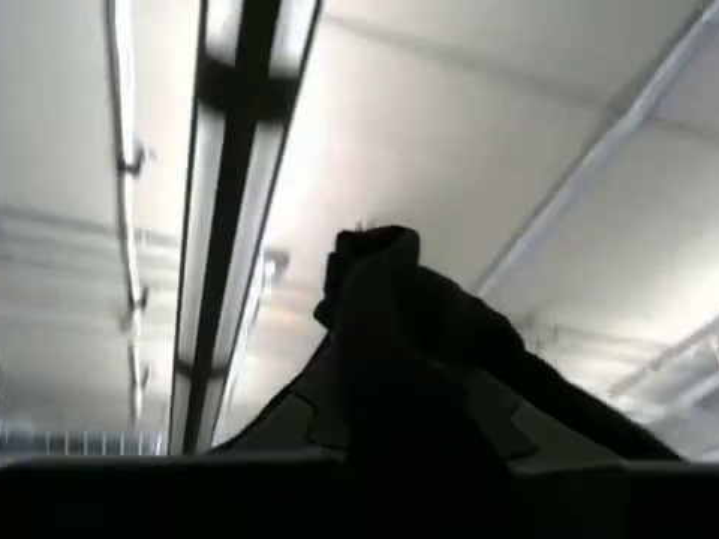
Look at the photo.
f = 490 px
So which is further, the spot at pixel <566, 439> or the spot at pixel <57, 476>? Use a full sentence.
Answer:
Looking at the spot at pixel <566, 439> and the spot at pixel <57, 476>, the one further back is the spot at pixel <566, 439>.
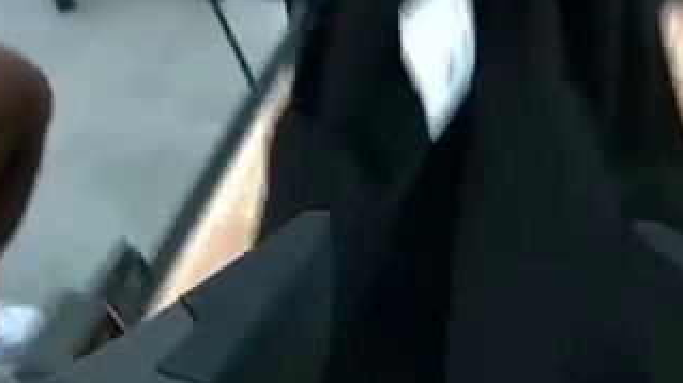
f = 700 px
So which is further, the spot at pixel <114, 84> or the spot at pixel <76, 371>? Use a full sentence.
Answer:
Looking at the spot at pixel <114, 84> and the spot at pixel <76, 371>, the one further back is the spot at pixel <114, 84>.
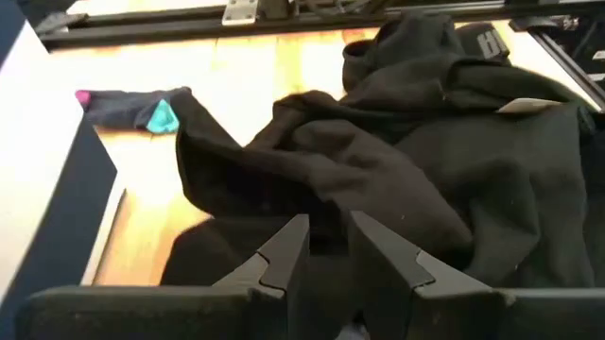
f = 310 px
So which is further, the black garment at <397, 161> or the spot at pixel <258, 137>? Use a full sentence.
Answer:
Looking at the black garment at <397, 161> and the spot at pixel <258, 137>, the one further back is the spot at pixel <258, 137>.
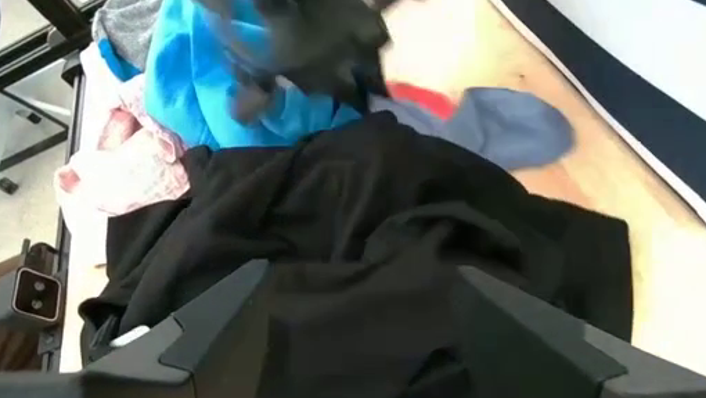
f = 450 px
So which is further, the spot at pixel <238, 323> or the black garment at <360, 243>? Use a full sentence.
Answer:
Looking at the spot at pixel <238, 323> and the black garment at <360, 243>, the one further back is the black garment at <360, 243>.
